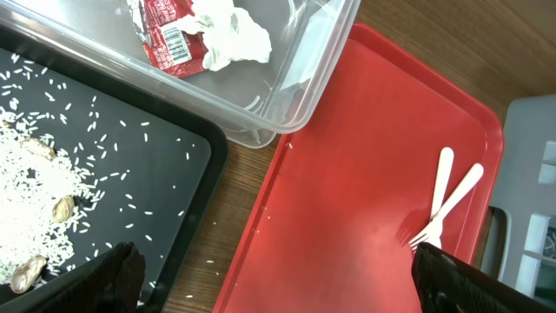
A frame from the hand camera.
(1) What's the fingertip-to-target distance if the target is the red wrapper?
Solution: 21.4 centimetres
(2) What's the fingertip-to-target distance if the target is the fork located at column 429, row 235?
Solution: 30.0 centimetres
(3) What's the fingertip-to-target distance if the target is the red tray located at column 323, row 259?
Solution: 23.0 centimetres
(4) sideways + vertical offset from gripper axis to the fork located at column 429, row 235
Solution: 17.8 centimetres to the right; 15.5 centimetres down
